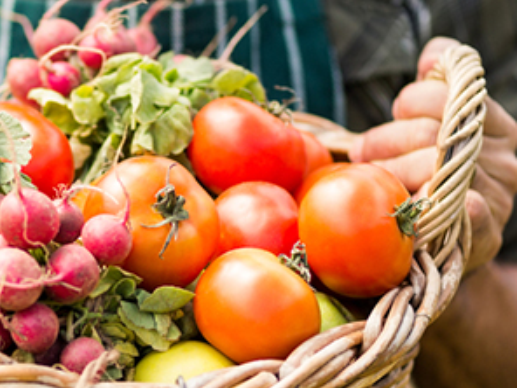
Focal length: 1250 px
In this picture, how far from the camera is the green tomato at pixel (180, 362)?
724 mm
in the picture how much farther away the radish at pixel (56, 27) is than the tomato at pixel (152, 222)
129 mm
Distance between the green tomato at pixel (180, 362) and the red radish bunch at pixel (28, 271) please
119 mm
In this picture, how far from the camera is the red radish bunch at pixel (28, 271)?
660 mm
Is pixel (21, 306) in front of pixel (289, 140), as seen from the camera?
yes
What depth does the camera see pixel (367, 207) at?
750 mm
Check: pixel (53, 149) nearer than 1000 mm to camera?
yes
